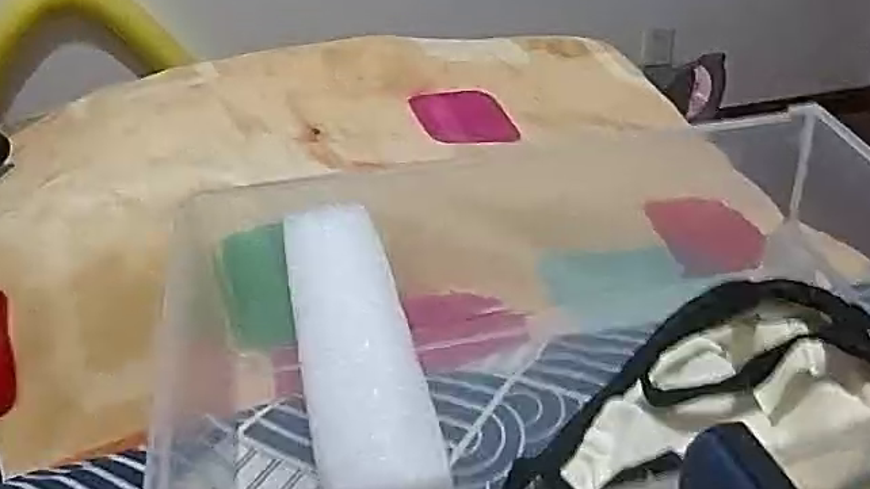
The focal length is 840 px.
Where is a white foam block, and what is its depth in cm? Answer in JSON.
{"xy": [376, 424], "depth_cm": 17.9}
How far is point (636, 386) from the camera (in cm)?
25.0
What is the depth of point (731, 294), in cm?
26.0
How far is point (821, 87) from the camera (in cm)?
202.5
